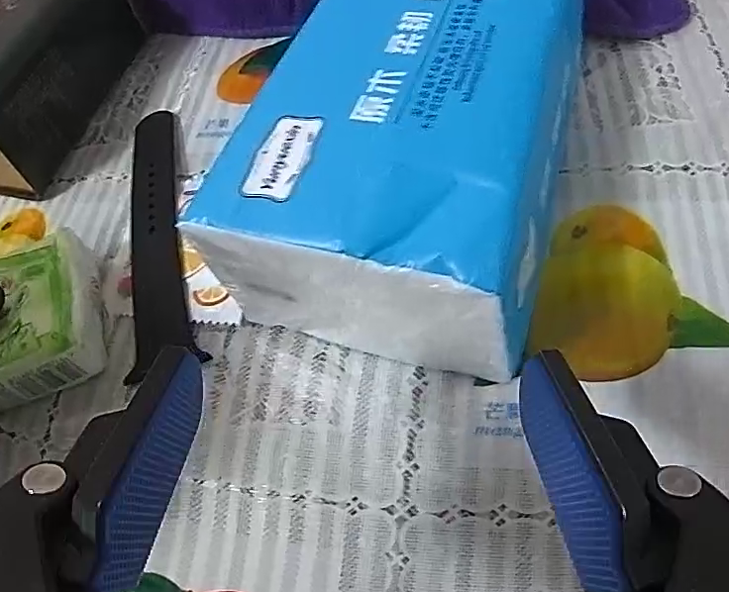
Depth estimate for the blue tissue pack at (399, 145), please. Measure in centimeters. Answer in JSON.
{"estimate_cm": 14.9}
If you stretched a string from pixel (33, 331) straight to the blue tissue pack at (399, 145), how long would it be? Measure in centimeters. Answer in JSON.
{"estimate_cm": 13.4}
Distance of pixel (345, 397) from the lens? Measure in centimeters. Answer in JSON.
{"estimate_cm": 18.1}
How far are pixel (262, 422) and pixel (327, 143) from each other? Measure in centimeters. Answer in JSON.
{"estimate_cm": 8.5}
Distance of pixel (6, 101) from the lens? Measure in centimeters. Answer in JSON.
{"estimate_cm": 21.5}
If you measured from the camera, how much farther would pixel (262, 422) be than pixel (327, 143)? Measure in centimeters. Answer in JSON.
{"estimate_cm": 2.7}
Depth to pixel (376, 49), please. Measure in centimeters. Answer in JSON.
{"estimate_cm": 16.9}
